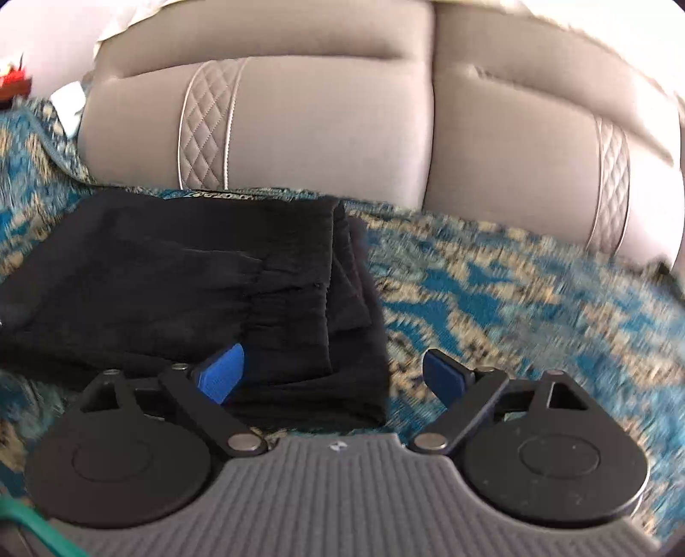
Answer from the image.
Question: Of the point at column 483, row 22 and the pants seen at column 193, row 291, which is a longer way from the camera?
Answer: point at column 483, row 22

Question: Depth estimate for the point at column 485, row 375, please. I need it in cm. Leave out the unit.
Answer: 8.5

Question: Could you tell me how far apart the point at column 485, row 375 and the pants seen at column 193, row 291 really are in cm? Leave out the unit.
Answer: 16.2

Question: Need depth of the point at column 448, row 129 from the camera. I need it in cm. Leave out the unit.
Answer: 41.9

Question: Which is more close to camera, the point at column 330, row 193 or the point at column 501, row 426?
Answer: point at column 501, row 426

